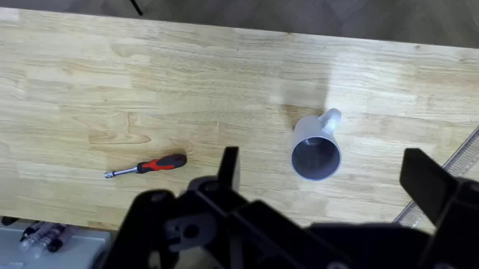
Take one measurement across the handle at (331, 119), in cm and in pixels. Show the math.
Real size ~ 3.8 cm
Edges: (322, 126), (341, 114)
Size in the image = sqrt((341 - 322)**2 + (126 - 114)**2) = 22 px
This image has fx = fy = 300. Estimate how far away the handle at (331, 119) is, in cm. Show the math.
Depth = focal length * real size / size in the image = 300 * 3.8 / 22 = 51.8 cm
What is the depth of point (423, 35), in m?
1.206
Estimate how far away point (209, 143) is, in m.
0.652
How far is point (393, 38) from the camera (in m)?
1.220
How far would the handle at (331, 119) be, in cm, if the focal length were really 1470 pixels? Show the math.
Depth = focal length * real size / size in the image = 1470 * 3.8 / 22 = 253.9 cm
